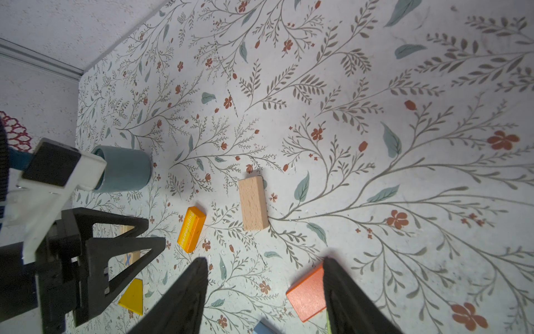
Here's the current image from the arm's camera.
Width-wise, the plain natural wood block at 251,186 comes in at 3.2 centimetres.
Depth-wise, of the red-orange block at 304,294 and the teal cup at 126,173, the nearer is the red-orange block.
